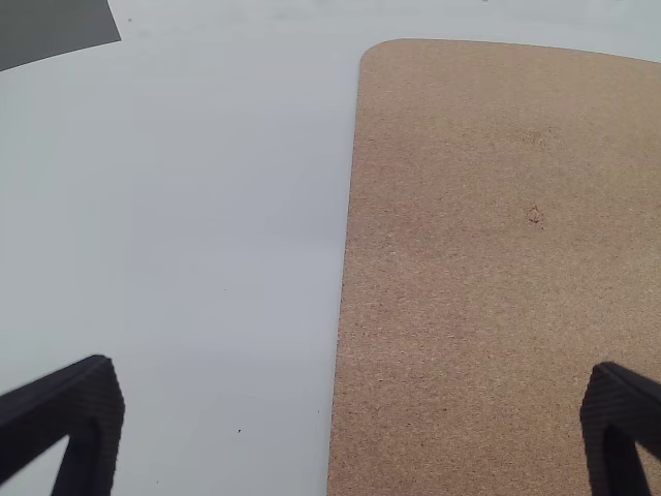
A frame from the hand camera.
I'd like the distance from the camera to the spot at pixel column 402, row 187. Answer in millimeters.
It's 372 mm away.

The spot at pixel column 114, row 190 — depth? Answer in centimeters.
The spot at pixel column 114, row 190 sits about 39.1 cm away.

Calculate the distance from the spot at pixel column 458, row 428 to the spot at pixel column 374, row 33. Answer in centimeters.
roughly 33.9 cm

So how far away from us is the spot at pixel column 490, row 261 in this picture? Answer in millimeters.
337 mm or so.

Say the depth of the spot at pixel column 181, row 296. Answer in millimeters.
Roughly 340 mm.

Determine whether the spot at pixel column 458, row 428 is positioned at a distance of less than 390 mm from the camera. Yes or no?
yes

